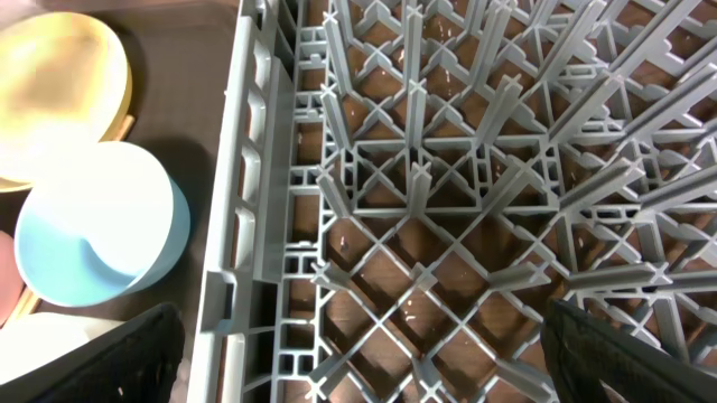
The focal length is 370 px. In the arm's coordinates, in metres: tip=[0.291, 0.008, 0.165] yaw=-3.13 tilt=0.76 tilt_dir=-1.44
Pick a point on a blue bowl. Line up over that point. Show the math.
Blue bowl: pixel (95, 235)
Spot straight below the gripper: (383, 326)
Error right in the image ≈ -0.234 m
Error up in the image ≈ 0.069 m
Image right, in the arm's axes = (cos(yaw), sin(yaw)) = (cos(-3.13), sin(-3.13)) = (-1.000, -0.012)
Image up, in the arm's axes = (-sin(yaw), cos(yaw)) = (0.012, -1.000)
Move = error right × image right + error up × image up = -0.234 × (-1.000, -0.012) + 0.069 × (0.012, -1.000) = (0.235, -0.066) m
Target = tip + move = (0.291, 0.008) + (0.235, -0.066) = (0.526, -0.058) m
Distance to move = √(0.235² + (-0.066)²) = 0.244 m
Lined up before the move (within 0.02 m)? 0.244 ≥ 0.02, so no
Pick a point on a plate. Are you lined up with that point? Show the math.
Plate: pixel (56, 91)
Spot straight below the gripper: (383, 326)
Error right in the image ≈ -0.315 m
Error up in the image ≈ 0.216 m
Image right, in the arm's axes = (cos(yaw), sin(yaw)) = (cos(-3.13), sin(-3.13)) = (-1.000, -0.012)
Image up, in the arm's axes = (-sin(yaw), cos(yaw)) = (0.012, -1.000)
Move = error right × image right + error up × image up = -0.315 × (-1.000, -0.012) + 0.216 × (0.012, -1.000) = (0.318, -0.212) m
Target = tip + move = (0.291, 0.008) + (0.318, -0.212) = (0.609, -0.204) m
Distance to move = √(0.318² + (-0.212)²) = 0.382 m
Lined up (within 0.02 m)? 0.382 ≥ 0.02, so no
